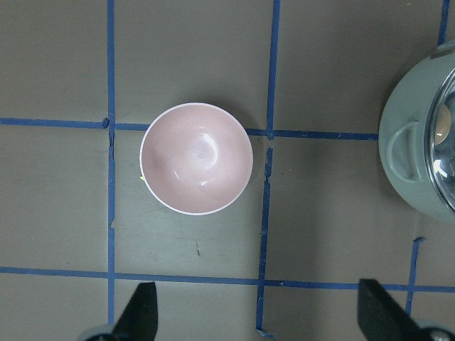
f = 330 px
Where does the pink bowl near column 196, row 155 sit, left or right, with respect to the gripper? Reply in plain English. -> Aligning the TCP with the pink bowl near column 196, row 155 requires a shift to the left.
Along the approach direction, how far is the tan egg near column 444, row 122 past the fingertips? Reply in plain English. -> The along-axis distance from the fingertips to the tan egg near column 444, row 122 works out to 11.2 in.
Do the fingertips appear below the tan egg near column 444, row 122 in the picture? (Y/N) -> Y.
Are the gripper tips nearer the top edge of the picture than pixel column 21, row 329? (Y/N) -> Y.
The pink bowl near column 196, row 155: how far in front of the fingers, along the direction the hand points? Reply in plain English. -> Along where the gripper points, the separation between its tips and the pink bowl near column 196, row 155 is 13.4 in.
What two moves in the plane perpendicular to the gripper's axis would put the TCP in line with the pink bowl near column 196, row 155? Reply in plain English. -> The sideways and vertical offset from the gripper's axis to the pink bowl near column 196, row 155 is 2.5 in left and 1.8 in up.
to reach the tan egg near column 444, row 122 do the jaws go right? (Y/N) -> Y
